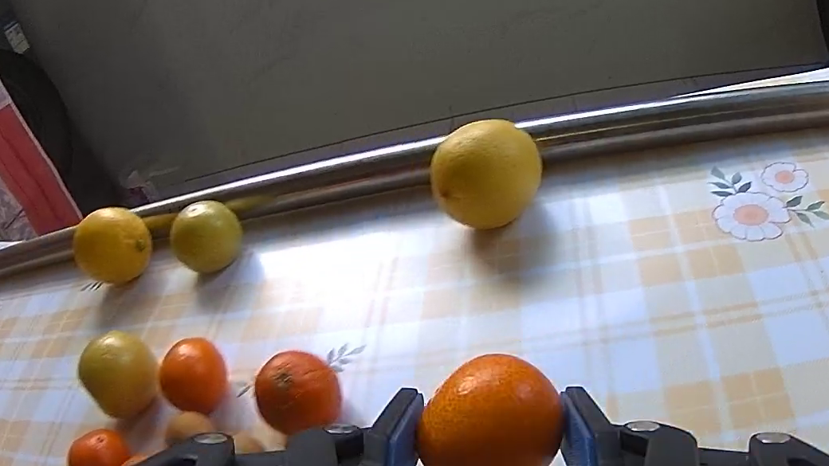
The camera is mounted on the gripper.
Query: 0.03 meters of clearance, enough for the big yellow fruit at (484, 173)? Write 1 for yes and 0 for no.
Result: 0
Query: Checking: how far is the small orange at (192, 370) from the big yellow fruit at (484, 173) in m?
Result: 0.171 meters
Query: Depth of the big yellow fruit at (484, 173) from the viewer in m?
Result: 0.288 meters
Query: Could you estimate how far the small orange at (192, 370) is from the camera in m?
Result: 0.254 meters
